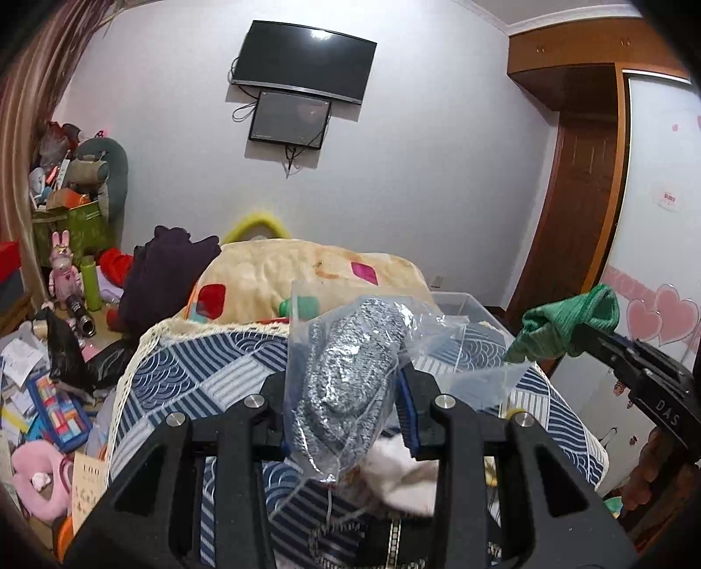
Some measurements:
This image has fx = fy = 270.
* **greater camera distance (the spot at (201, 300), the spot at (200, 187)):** spot at (200, 187)
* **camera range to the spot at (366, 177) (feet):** 4.9
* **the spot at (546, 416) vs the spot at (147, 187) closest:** spot at (546, 416)
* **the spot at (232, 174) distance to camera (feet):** 4.2
